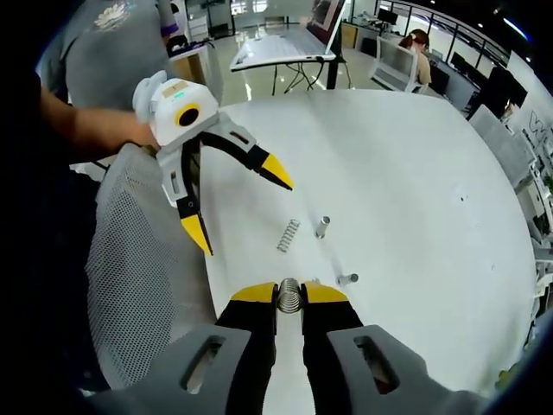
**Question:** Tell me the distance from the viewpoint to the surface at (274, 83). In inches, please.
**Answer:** About 76.1 inches

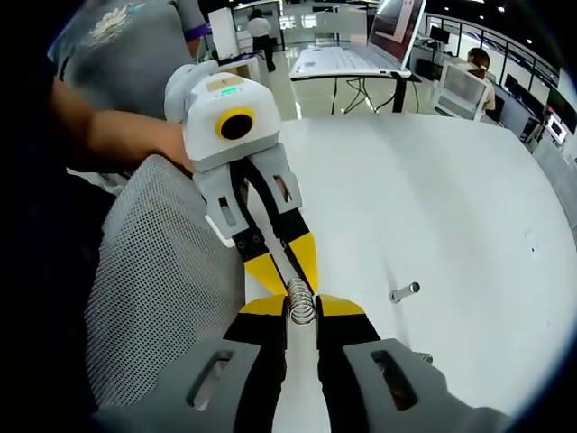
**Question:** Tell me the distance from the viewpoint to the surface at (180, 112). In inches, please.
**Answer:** About 4.2 inches

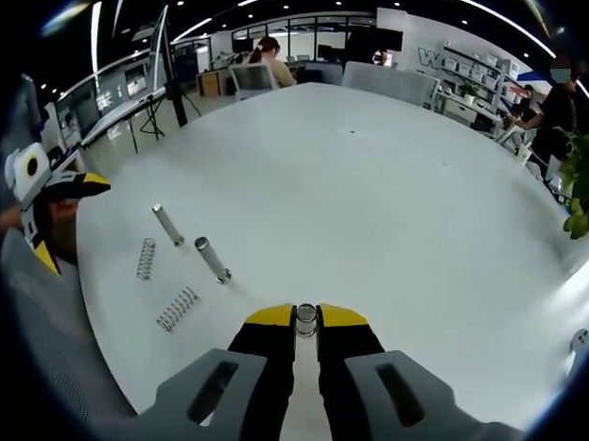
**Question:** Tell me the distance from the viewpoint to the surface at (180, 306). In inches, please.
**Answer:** About 6.3 inches

